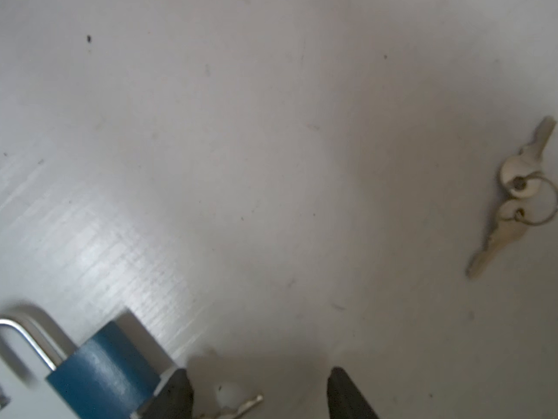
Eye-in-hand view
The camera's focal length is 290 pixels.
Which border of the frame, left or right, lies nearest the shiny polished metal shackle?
left

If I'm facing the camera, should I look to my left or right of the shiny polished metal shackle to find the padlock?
left

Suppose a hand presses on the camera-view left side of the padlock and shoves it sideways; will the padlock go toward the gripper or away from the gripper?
toward the gripper

